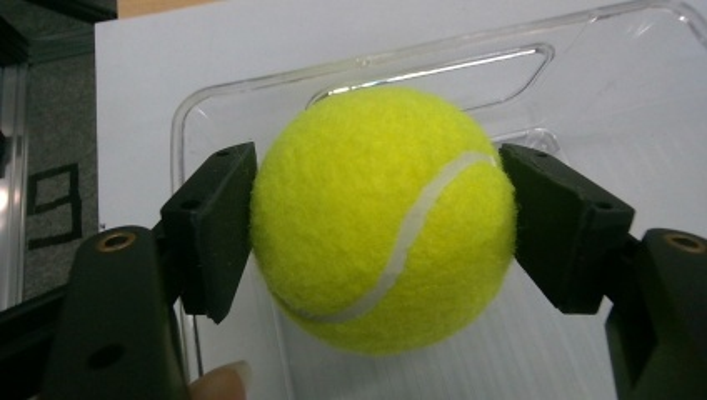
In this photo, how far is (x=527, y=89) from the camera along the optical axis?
181 mm

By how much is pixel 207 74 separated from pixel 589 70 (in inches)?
7.52

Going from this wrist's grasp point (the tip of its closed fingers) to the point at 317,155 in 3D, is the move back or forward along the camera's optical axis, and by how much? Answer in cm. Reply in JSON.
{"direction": "back", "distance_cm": 2.6}

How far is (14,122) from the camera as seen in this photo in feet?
3.450

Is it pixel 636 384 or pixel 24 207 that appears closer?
pixel 636 384

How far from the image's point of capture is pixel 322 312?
0.274 feet

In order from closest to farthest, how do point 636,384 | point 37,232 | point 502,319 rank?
1. point 636,384
2. point 502,319
3. point 37,232

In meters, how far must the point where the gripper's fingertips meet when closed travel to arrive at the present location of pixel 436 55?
0.047

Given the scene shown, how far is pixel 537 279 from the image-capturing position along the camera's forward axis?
0.090 metres

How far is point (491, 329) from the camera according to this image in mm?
143

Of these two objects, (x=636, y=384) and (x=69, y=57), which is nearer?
(x=636, y=384)

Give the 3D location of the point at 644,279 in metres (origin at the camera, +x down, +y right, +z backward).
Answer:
(0.015, 0.054, -0.067)

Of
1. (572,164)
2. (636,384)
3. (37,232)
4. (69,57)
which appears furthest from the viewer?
(69,57)

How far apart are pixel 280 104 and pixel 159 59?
140mm

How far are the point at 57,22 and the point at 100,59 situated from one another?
1.395 meters

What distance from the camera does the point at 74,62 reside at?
1.144m

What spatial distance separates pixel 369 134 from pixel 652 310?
0.061 meters

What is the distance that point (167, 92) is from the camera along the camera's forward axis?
7.89 inches

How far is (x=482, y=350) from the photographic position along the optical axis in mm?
140

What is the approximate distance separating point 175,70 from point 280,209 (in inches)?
6.50

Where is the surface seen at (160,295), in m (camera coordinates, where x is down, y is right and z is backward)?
(0.016, -0.033, -0.061)

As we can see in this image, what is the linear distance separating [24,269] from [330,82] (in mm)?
1171

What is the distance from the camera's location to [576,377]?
0.138 m

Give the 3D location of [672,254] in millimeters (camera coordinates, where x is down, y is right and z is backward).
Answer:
(10, 60, -68)

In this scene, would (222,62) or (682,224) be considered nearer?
(682,224)

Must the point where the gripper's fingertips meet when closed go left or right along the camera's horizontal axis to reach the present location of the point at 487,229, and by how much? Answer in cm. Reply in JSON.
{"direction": "right", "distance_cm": 2.6}

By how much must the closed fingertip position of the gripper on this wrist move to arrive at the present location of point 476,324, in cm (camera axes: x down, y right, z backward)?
(5.4, 4.4, -3.6)
